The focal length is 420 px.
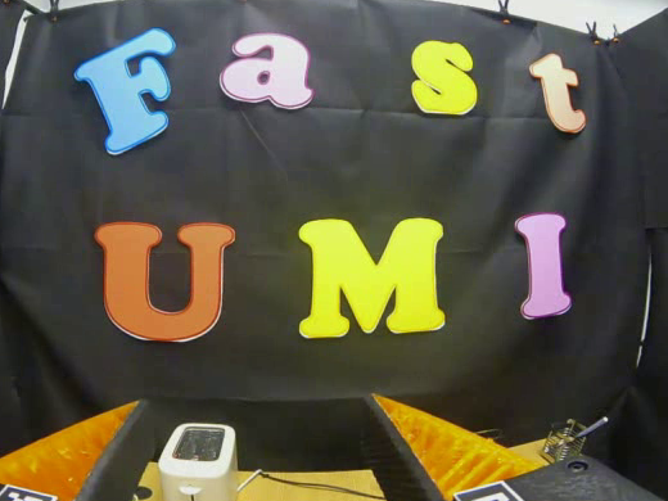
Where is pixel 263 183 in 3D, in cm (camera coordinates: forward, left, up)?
(85.6, 14.8, 16.3)

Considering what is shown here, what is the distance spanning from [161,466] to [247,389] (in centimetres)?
32.5

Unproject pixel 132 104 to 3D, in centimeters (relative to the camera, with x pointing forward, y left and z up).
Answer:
(78.7, 44.2, 37.3)

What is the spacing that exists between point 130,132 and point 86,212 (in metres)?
0.226

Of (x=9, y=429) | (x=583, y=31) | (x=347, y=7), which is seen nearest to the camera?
(x=9, y=429)

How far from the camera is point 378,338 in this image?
0.905m

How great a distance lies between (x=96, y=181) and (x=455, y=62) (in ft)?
3.109

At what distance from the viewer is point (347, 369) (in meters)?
0.894

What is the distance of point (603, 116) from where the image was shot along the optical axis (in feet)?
3.152

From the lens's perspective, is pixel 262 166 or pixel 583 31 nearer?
pixel 262 166

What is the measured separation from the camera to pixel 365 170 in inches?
35.29

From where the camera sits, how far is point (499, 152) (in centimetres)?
95.4

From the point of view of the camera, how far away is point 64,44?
2.461 ft

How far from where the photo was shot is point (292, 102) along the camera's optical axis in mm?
861

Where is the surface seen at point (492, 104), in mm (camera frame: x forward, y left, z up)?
(960, -429, 417)

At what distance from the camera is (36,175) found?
0.737m

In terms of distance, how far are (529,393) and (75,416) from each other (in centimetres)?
112.7

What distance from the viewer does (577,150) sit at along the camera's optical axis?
0.965 metres

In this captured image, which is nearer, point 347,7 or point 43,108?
point 43,108

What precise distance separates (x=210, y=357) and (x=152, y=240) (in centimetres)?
31.4

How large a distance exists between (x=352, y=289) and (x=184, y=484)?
0.562m

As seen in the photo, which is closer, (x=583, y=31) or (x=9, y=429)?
(x=9, y=429)

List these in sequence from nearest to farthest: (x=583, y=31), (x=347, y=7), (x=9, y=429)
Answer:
(x=9, y=429) < (x=347, y=7) < (x=583, y=31)
